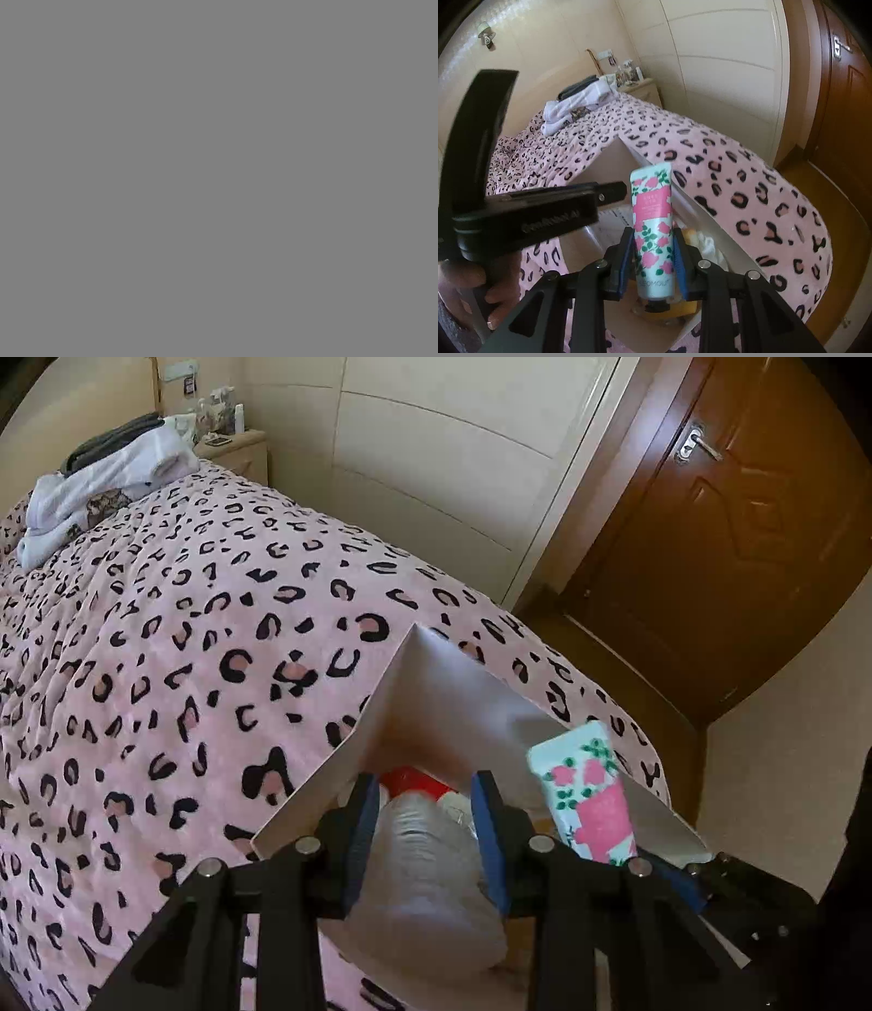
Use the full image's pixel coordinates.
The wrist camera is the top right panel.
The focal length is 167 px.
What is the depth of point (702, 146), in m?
0.374
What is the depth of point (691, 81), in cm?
101.4
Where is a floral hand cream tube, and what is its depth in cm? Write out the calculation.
Position in the image: (653, 219)
Edge pixels: (634, 233), (672, 232)
Size in pixels = sqrt((672 - 634)^2 + (233 - 232)^2) = 38 px
Real size ≈ 2.6 cm
Depth = focal length * real size / size in pixels = 167 * 2.6 / 38 = 11.4 cm
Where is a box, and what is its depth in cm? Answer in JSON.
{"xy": [611, 160], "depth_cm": 19.2}
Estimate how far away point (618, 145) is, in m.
0.190
